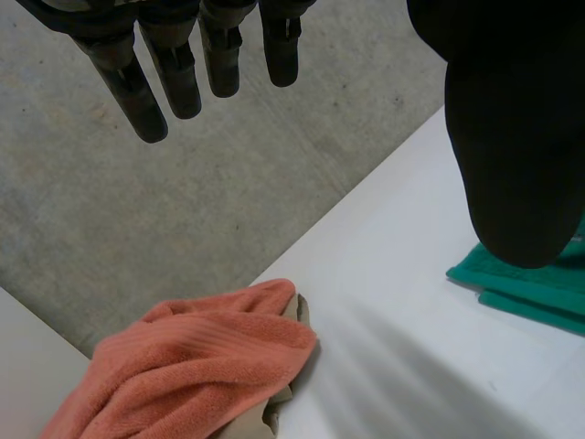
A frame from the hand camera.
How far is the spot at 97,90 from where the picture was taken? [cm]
61
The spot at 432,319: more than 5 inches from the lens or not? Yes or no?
yes
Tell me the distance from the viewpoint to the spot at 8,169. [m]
0.59
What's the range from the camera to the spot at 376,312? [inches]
14
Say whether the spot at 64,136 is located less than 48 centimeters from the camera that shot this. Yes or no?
no
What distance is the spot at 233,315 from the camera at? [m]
0.37
